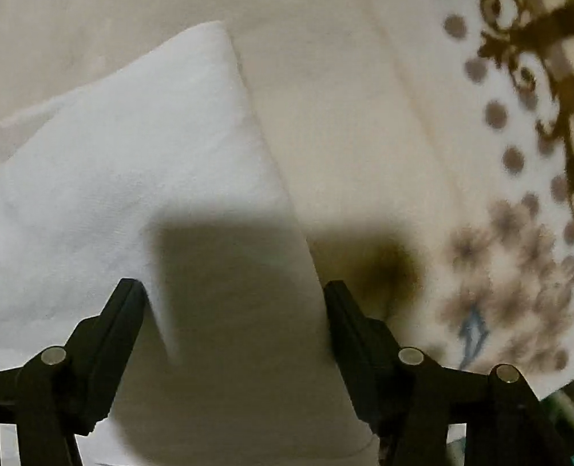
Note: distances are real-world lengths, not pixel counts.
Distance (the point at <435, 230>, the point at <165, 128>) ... 10.7 cm
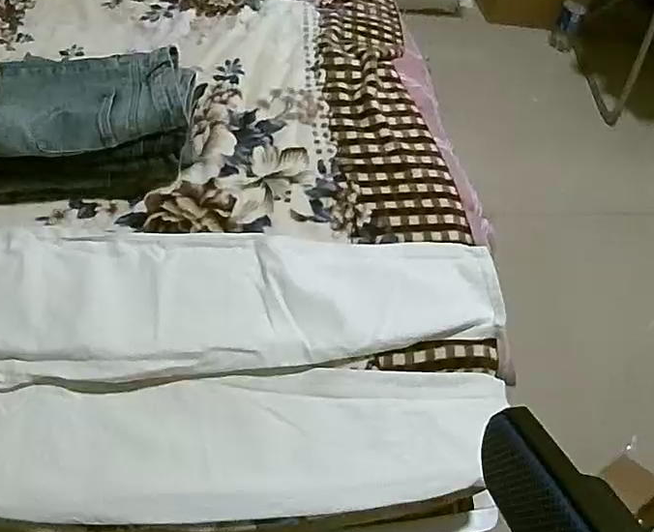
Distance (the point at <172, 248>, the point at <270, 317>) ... 16.3 cm
